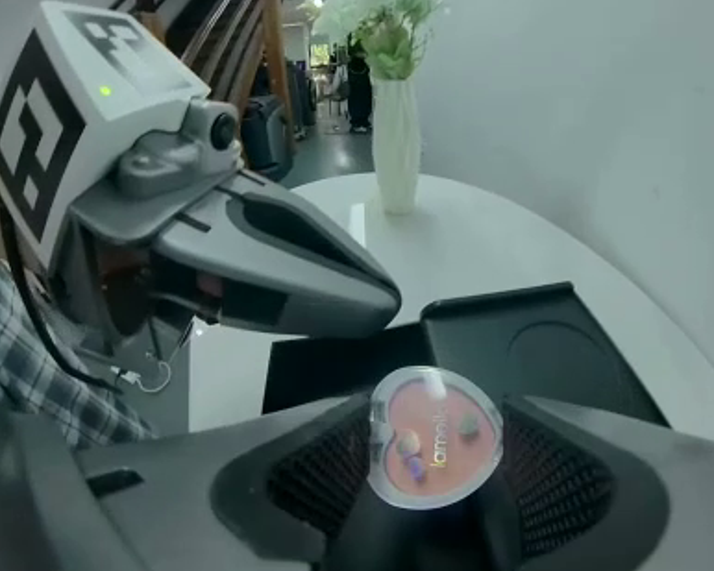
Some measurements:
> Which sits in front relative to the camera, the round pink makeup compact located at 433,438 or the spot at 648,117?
the round pink makeup compact located at 433,438
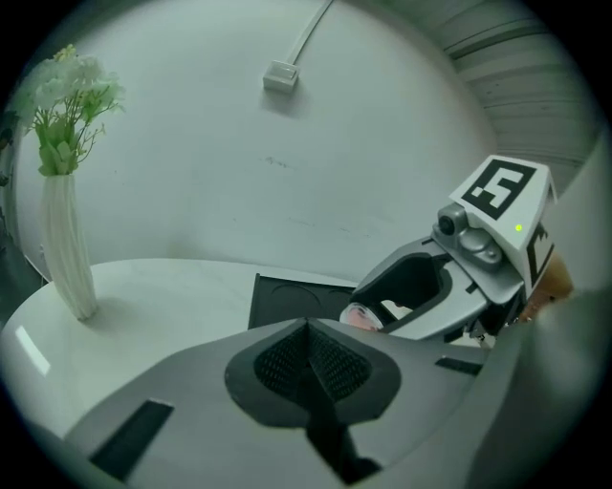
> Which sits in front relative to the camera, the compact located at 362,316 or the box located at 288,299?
the compact
